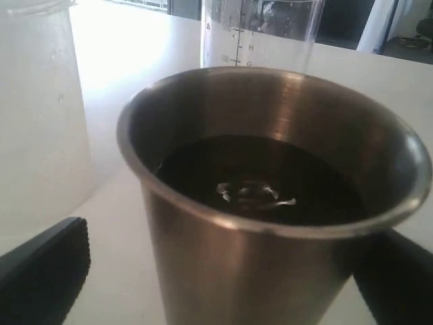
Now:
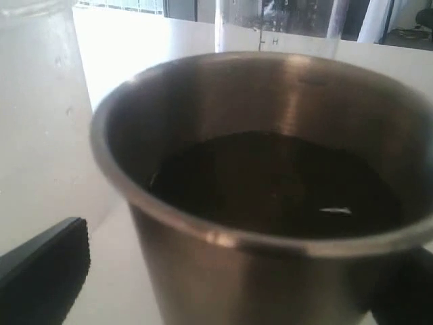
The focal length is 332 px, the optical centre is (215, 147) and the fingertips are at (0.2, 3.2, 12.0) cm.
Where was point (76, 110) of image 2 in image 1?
[67, 97]
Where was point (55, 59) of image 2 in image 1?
[51, 52]
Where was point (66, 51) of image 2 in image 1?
[62, 45]
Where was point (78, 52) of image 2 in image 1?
[73, 46]
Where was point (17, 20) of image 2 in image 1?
[19, 18]
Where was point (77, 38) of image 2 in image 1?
[72, 35]
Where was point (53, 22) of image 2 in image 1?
[51, 20]
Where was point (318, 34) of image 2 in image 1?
[296, 41]
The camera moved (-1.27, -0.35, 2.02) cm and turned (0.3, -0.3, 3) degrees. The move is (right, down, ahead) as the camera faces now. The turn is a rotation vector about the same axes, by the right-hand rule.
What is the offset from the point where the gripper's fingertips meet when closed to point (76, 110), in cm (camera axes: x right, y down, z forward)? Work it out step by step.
Same point in image 1: (67, 97)
Lens distortion: small
With the camera's turn undone = (67, 97) rotated by (-0.3, 0.3, -3) degrees = (67, 107)
Disparity in x = 67 - 76 = -9 px, too small to triangulate
Depth by eye ≈ 17.1 cm
Right of the camera = (x - centre x) * depth / focal length = (76 - 215) * 17.1 / 332 = -7.2 cm
Down from the camera = (y - centre y) * depth / focal length = (110 - 147) * 17.1 / 332 = -1.9 cm
Offset = (right, down, depth) - fingertips = (-7.2, -1.9, 17.1) - (0.2, 3.2, 12.0) = (-7.4, -5.1, 5.1) cm
Between the fingers? no
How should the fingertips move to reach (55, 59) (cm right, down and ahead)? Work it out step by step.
Same point in image 1: (51, 52)
Lens distortion: small
With the camera's turn undone = (51, 52) rotated by (-0.3, 0.3, -3) degrees = (49, 63)
Disparity in x = 49 - 55 = -6 px, too small to triangulate
Depth by eye ≈ 15.0 cm
Right of the camera = (x - centre x) * depth / focal length = (55 - 215) * 15.0 / 332 = -7.2 cm
Down from the camera = (y - centre y) * depth / focal length = (59 - 147) * 15.0 / 332 = -4.0 cm
Offset = (right, down, depth) - fingertips = (-7.2, -4.0, 15.0) - (0.2, 3.2, 12.0) = (-7.4, -7.2, 3.0) cm
Between the fingers? no
